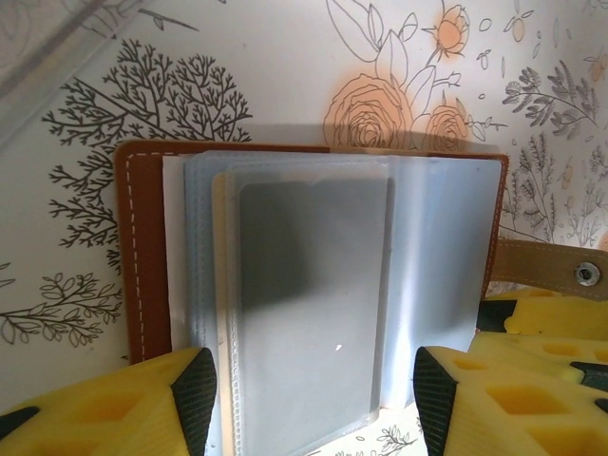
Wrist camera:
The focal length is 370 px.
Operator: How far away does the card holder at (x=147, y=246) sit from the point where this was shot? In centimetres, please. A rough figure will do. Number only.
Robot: 9
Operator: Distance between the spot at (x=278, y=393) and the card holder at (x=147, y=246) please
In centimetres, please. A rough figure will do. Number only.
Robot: 6
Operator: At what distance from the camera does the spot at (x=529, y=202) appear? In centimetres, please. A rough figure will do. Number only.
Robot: 20
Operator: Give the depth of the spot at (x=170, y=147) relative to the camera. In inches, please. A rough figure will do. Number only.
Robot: 3
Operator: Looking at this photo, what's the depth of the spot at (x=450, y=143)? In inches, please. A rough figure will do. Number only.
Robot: 6
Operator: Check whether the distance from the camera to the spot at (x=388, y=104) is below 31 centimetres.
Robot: yep
